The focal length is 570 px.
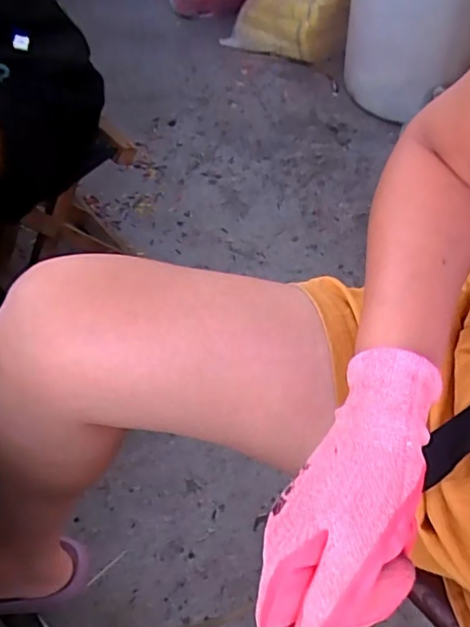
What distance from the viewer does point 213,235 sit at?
1.166 metres

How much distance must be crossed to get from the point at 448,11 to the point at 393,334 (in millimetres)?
1108

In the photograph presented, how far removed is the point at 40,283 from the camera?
0.375m

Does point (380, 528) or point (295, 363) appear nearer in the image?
point (380, 528)

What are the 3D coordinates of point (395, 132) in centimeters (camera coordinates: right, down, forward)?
(37.1, -41.5, 129.6)

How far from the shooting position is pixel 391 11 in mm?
1129

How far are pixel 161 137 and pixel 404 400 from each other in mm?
1171

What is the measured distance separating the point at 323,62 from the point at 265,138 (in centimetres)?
28.9

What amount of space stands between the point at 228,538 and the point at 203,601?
9.0 centimetres

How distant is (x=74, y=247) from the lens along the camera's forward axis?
0.999 meters

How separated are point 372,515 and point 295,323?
18.5 centimetres

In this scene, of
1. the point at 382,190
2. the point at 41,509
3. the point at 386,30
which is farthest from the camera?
the point at 386,30

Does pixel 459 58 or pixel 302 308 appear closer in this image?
pixel 302 308

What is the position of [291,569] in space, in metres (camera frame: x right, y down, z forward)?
(0.024, 0.110, 0.239)

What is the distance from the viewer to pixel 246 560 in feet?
2.711

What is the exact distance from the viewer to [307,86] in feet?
4.548

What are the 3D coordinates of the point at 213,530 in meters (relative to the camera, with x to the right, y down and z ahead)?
(-0.031, 0.325, 0.847)

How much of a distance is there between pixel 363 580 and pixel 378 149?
1187 mm

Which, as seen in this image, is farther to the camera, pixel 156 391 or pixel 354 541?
pixel 156 391

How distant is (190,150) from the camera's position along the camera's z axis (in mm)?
1284

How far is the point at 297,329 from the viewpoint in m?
0.394

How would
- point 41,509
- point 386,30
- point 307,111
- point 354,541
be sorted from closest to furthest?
point 354,541, point 41,509, point 386,30, point 307,111

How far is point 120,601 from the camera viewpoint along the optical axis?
0.798m
